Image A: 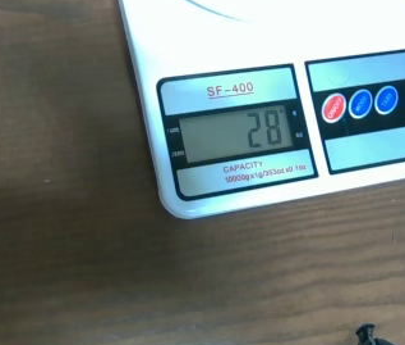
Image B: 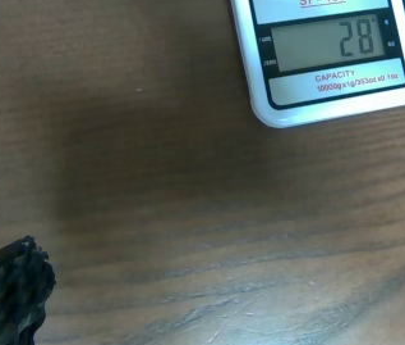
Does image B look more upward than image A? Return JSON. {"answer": "no"}
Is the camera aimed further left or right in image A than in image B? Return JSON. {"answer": "right"}
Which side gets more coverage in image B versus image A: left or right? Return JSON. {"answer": "left"}
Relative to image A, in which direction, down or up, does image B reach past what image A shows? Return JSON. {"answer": "down"}
